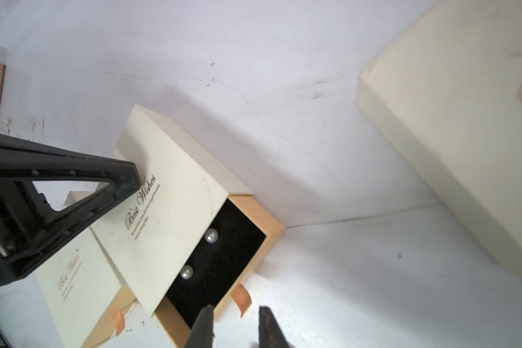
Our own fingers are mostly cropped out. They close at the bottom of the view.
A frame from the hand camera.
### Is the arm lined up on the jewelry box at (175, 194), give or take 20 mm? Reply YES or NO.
NO

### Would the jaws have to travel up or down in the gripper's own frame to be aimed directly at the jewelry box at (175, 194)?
up

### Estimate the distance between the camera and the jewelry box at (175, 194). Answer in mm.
135 mm

